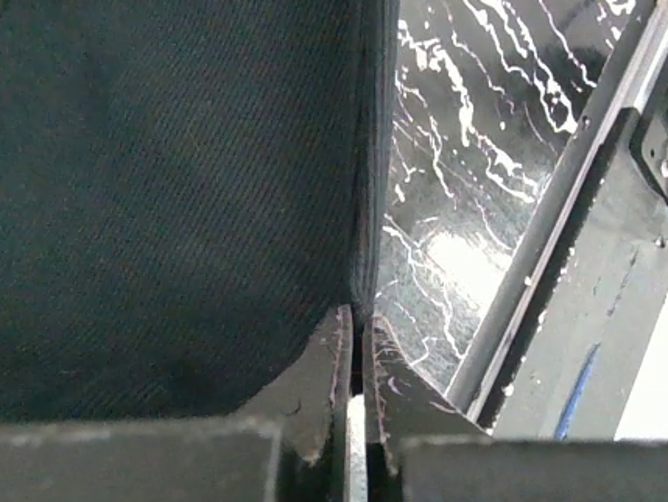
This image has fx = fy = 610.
What's the z-distance of the spot at pixel column 134, row 401 from the camera (mm)? Leave out the unit.
182
What's the z-distance of the spot at pixel column 418, row 234 from the camera (mm)? Leave out the unit.
308
What's the z-distance of the spot at pixel column 196, row 460 from the camera (mm)? Leave out the unit.
38
